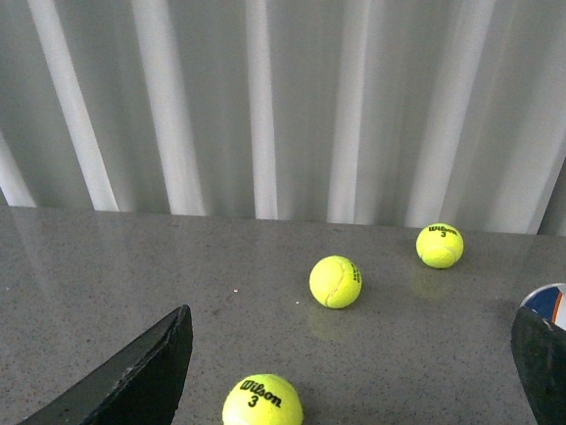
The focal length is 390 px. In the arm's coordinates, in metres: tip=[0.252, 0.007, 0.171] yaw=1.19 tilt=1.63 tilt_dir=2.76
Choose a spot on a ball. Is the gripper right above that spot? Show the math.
Ball: at (261, 411)
Going straight down, the gripper lands: below the image
Error right in the image: about -0.044 m
Error up in the image: about 0.134 m
Image right, in the arm's axes = (cos(yaw), sin(yaw)) = (cos(1.19), sin(1.19)) = (0.372, 0.928)
Image up, in the arm's axes = (-sin(yaw), cos(yaw)) = (-0.928, 0.372)
Move = error right * image right + error up * image up = -0.044 * (0.372, 0.928) + 0.134 * (-0.928, 0.372) = (-0.141, 0.009) m
Goal = tip + move = (0.252, 0.007) + (-0.141, 0.009) = (0.111, 0.016) m
Distance to move = sqrt((-0.141)^2 + 0.009^2) = 0.141 m
Lined up (within 0.02 m)? 0.141 >= 0.02, so no
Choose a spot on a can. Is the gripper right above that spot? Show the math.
Can: at (560, 304)
Going straight down, the gripper lands: below the image
Error right in the image: about 0.256 m
Error up in the image: about 0.253 m
Image right, in the arm's axes = (cos(yaw), sin(yaw)) = (cos(1.19), sin(1.19)) = (0.372, 0.928)
Image up, in the arm's axes = (-sin(yaw), cos(yaw)) = (-0.928, 0.372)
Move = error right * image right + error up * image up = 0.256 * (0.372, 0.928) + 0.253 * (-0.928, 0.372) = (-0.140, 0.332) m
Goal = tip + move = (0.252, 0.007) + (-0.140, 0.332) = (0.112, 0.339) m
Distance to move = sqrt((-0.140)^2 + 0.332^2) = 0.360 m
Lined up (within 0.02 m)? 0.360 >= 0.02, so no
